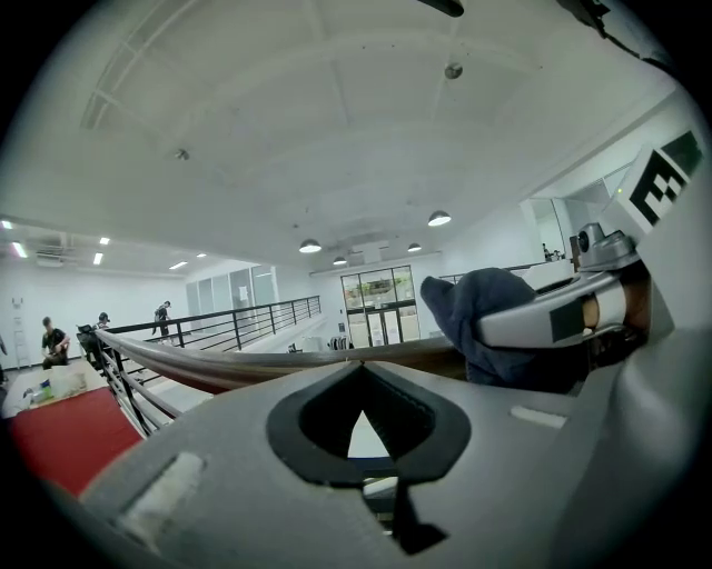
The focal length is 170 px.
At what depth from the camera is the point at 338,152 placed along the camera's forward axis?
2.695 m

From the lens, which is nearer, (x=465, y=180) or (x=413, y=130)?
(x=413, y=130)

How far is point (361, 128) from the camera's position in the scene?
221.0 centimetres

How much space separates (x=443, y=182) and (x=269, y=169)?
160.14 inches

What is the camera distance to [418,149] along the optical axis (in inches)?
107.60

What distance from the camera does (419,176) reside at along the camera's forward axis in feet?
11.500

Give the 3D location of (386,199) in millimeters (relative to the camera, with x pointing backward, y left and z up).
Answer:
(-4375, -768, 2275)

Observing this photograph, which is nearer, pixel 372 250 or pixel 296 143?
pixel 296 143

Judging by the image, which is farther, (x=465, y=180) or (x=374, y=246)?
(x=374, y=246)

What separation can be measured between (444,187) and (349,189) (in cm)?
255.1

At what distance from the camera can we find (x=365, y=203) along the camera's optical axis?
14.741 feet

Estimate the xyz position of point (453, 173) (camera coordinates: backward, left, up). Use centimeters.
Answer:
(-339.7, -230.5, 263.2)

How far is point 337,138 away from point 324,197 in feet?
5.559

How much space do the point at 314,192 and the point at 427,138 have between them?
272.5cm

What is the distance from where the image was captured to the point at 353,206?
453.9 cm

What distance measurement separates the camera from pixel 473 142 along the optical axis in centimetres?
241.4

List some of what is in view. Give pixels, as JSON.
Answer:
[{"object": "handrail", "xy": [233, 366]}]

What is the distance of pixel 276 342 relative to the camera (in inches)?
153.57
